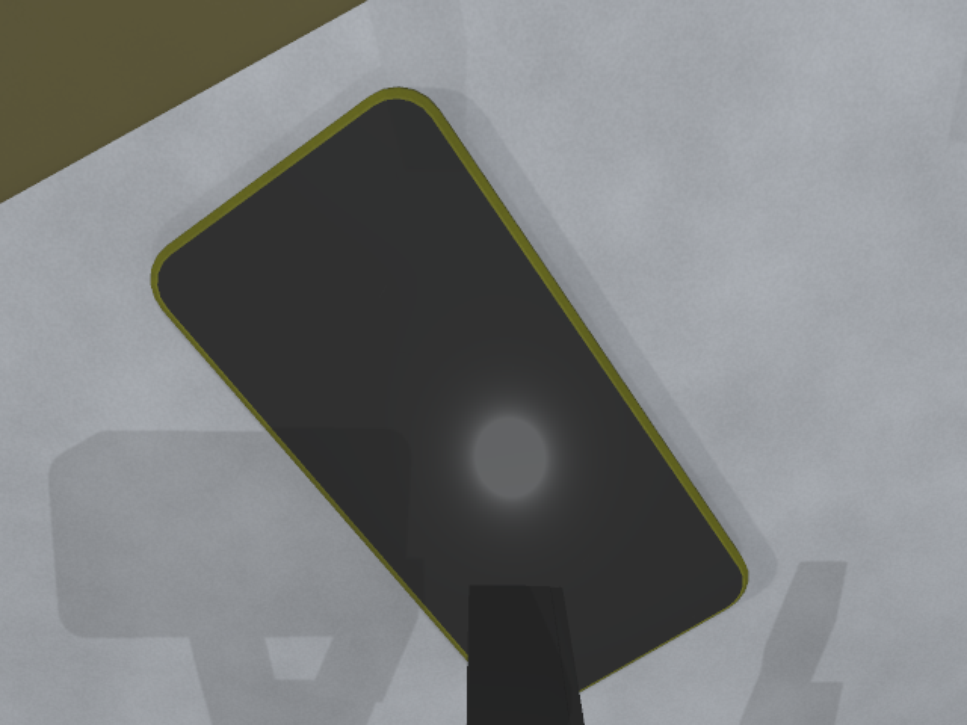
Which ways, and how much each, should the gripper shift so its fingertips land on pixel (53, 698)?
Left: 166 mm, then down: 93 mm, then forward: 91 mm

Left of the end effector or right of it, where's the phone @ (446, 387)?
Left

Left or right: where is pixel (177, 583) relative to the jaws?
Left

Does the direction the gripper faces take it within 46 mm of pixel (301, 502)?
No

